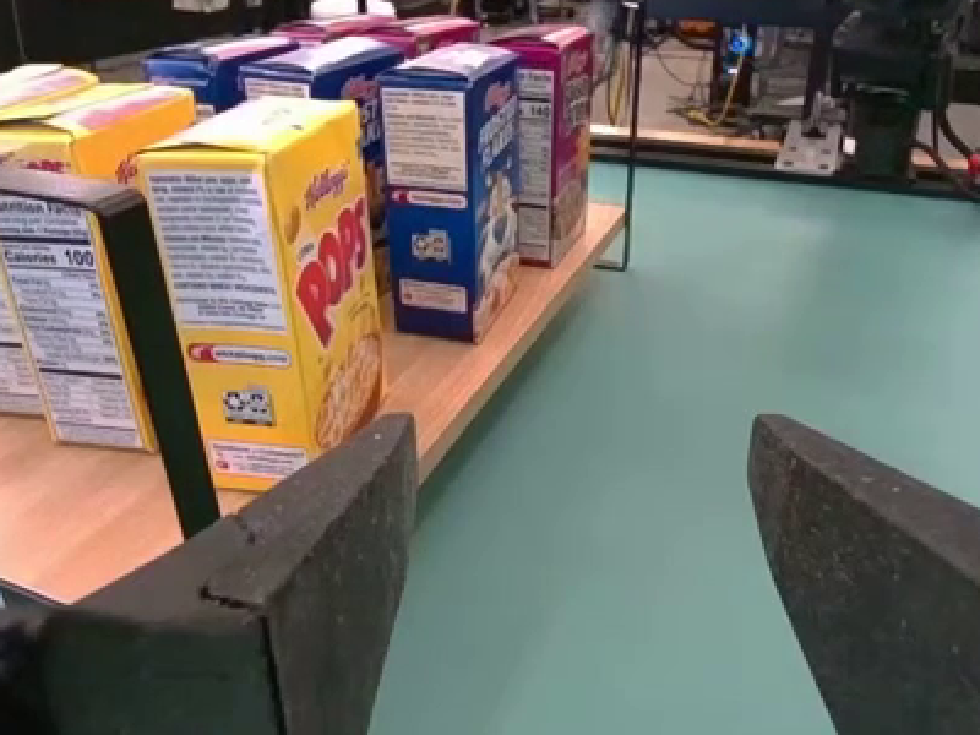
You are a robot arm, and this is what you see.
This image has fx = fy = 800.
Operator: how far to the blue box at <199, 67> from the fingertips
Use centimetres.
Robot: 32.4 cm
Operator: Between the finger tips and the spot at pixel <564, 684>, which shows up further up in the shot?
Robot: the finger tips
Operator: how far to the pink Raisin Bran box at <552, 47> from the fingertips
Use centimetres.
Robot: 32.2 cm
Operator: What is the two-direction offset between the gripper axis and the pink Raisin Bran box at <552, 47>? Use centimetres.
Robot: 0.8 cm right, 4.3 cm up
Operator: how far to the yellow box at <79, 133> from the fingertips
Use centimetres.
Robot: 21.5 cm
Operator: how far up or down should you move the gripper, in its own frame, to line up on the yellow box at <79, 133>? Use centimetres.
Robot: 2.3 cm up
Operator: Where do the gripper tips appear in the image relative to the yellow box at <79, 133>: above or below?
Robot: below
